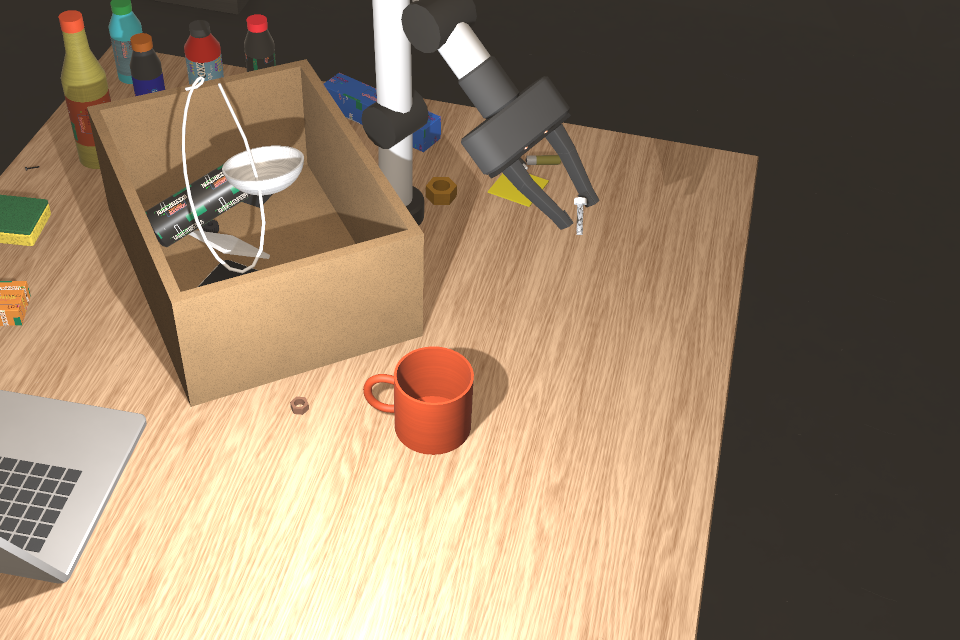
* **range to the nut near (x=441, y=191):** 1.75 meters
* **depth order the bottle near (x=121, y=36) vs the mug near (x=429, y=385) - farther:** the bottle
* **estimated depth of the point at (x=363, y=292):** 1.47 meters
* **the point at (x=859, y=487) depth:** 2.29 meters
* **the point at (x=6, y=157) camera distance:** 2.88 meters
